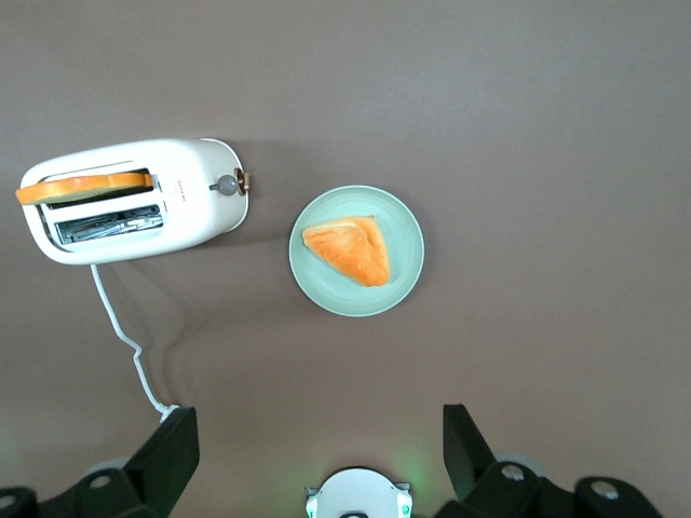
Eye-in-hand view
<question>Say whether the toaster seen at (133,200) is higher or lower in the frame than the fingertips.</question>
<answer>higher</answer>
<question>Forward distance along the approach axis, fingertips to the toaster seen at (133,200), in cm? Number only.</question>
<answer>32.3</answer>
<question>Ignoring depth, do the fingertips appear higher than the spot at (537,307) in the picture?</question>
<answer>no</answer>
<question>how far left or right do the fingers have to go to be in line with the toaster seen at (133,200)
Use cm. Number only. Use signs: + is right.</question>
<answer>-23.6</answer>
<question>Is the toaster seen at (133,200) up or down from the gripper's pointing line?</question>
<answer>up</answer>
